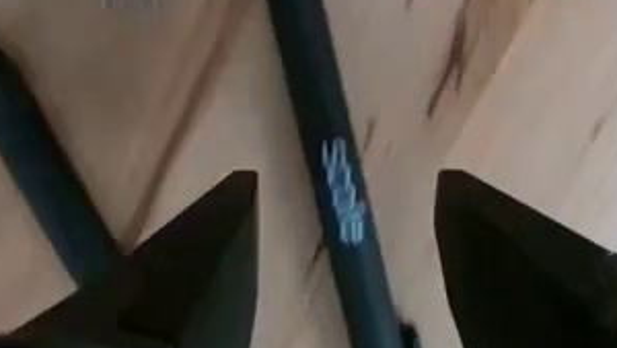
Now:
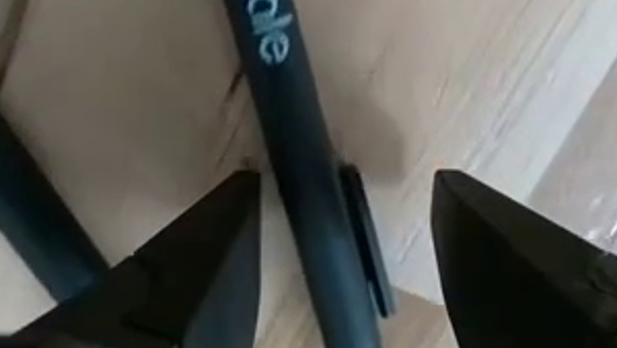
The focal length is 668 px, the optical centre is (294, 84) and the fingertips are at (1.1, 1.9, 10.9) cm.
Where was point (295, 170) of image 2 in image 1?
[364, 328]
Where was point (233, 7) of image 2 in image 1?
[321, 198]
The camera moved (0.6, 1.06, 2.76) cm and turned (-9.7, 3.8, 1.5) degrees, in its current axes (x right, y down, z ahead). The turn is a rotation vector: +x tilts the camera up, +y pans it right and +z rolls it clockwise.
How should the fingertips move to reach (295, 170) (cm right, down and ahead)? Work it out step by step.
Same point in image 1: (364, 328)
Lens distortion: small
Corrected for the turn = (364, 328) rotated by (9.7, -3.8, -1.5) degrees = (322, 204)
Parallax in y = 204 - 170 = 34 px
Pixels from centre = 204 - 84 = 120 px
Depth = (focal length * move down - pixels from centre * move ahead) / parallax = (668 * 1.06 - 120 * 2.76) / 34 = (708.08 - 331.2) / 34 = 376.88 / 34 = 11.1 cm
Right of the camera = (x - centre x) * depth / focal length = (295 - 294) * 11.1 / 668 = 0.0 cm
Down from the camera = (y - centre y) * depth / focal length = (170 - 84) * 11.1 / 668 = 1.4 cm
From the fingertips = (right, down, depth) - fingertips = (0.0, 1.4, 11.1) - (1.1, 1.9, 10.9) = (-1.1, -0.5, 0.2) cm
Between the fingers? yes
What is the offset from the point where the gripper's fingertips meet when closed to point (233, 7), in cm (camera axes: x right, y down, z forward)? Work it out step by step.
Same point in image 1: (321, 198)
Lens distortion: small
Corrected for the turn = (321, 198) rotated by (9.7, -3.8, -1.5) degrees = (278, 84)
Parallax in y = 84 - 7 = 77 px
Pixels from centre = 84 - 84 = 0 px
Depth = (focal length * move down - pixels from centre * move ahead) / parallax = (668 * 1.06 - 0 * 2.76) / 77 = (708.08 - 0) / 77 = 708.08 / 77 = 9.2 cm
Right of the camera = (x - centre x) * depth / focal length = (233 - 294) * 9.2 / 668 = -0.8 cm
Down from the camera = (y - centre y) * depth / focal length = (7 - 84) * 9.2 / 668 = -1.1 cm
From the fingertips = (right, down, depth) - fingertips = (-0.8, -1.1, 9.2) - (1.1, 1.9, 10.9) = (-1.9, -3.0, -1.7) cm
Between the fingers? no
